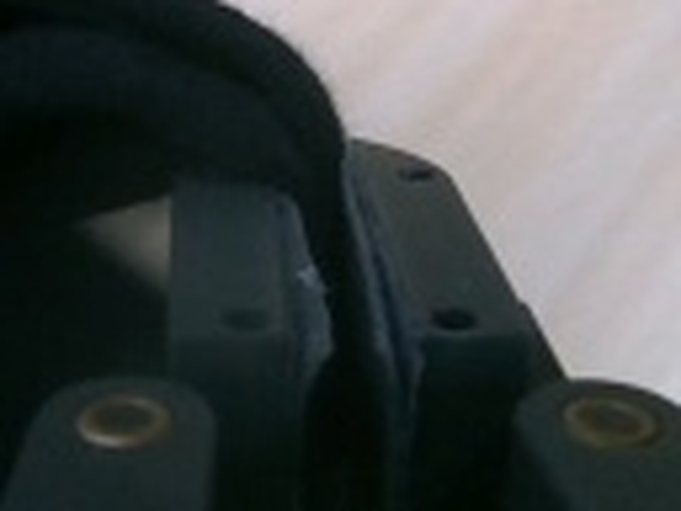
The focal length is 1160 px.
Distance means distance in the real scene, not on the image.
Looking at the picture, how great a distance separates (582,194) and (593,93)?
1.7 cm

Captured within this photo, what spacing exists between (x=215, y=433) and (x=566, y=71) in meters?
0.138

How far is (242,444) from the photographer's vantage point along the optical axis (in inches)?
3.14

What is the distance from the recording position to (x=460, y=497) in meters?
0.083

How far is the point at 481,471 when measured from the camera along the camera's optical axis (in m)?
0.083

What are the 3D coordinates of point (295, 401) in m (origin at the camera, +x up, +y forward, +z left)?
(-0.010, 0.081, 0.003)

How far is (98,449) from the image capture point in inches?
2.73

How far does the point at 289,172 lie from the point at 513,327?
0.127 ft

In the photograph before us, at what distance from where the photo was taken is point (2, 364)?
17.0 centimetres

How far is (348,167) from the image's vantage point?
11.3 centimetres

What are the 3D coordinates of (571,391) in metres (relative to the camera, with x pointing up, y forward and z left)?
(-0.009, 0.080, -0.015)

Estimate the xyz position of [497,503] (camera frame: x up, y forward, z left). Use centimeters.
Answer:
(-1.7, 8.4, -1.1)

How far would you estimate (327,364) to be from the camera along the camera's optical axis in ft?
0.291

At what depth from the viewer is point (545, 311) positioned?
7.61 inches

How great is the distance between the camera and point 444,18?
0.191m
